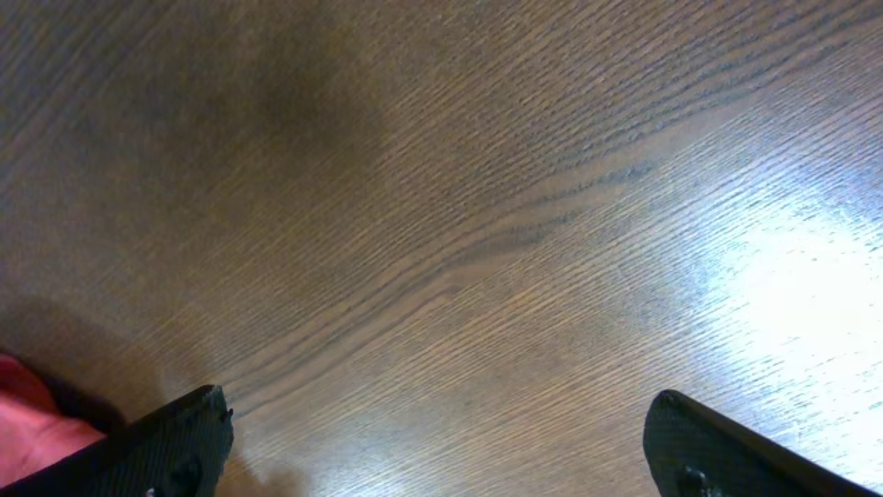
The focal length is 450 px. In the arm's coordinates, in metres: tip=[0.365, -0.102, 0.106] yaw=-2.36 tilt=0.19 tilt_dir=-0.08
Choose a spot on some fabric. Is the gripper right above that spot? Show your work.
Fabric: at (42, 435)
Where the gripper would land: (469, 254)
Gap right in the picture ≈ -0.241 m
Gap up in the picture ≈ -0.117 m
Picture right, in the arm's axes = (cos(yaw), sin(yaw)) = (cos(-2.36), sin(-2.36)) = (-0.710, -0.704)
Picture up, in the arm's axes = (-sin(yaw), cos(yaw)) = (0.704, -0.710)
Move = gap right × picture right + gap up × picture up = -0.241 × (-0.710, -0.704) + (-0.117) × (0.704, -0.710) = (0.089, 0.253) m
New position = tip + move = (0.365, -0.102) + (0.089, 0.253) = (0.454, 0.151) m
Distance to move = √(0.089² + 0.253²) = 0.268 m
Lined up (within 0.02 m)? 0.268 ≥ 0.02, so no
